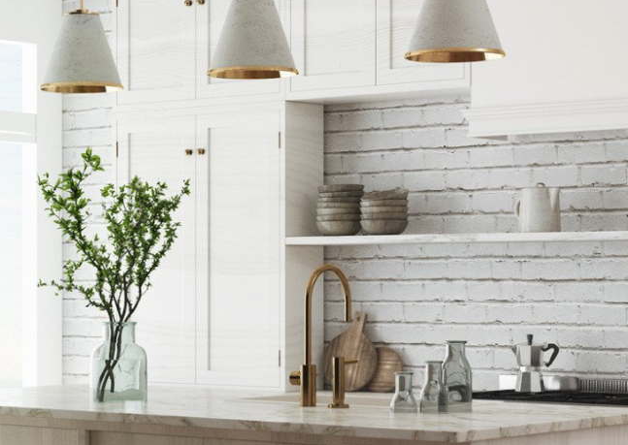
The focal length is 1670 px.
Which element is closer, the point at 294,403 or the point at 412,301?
the point at 294,403

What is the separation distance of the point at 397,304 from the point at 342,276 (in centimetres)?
274

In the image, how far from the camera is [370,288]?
22.0ft

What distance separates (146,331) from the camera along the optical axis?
690cm

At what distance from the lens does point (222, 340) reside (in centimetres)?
665

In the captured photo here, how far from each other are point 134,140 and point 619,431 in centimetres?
337

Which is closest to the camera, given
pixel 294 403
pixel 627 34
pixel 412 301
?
pixel 294 403

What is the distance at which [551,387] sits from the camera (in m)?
6.04

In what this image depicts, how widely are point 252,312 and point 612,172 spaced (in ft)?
5.01

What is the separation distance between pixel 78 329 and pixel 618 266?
265cm

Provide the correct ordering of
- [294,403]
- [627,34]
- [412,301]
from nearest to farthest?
[294,403], [627,34], [412,301]

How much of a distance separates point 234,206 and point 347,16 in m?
0.89

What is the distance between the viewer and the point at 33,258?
7.48 metres

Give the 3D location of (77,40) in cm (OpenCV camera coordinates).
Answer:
(-62, -48, 438)

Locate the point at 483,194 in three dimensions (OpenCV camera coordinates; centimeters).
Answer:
(65, -11, 638)

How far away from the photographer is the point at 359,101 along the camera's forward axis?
21.6 ft

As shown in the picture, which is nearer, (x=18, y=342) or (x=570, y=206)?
(x=570, y=206)

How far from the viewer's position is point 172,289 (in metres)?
6.81

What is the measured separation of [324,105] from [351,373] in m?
1.11

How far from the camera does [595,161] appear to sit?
606cm

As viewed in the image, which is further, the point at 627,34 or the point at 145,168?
the point at 145,168

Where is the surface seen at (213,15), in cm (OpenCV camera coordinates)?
(-40, -82, 669)

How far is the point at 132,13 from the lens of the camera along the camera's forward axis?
693 cm
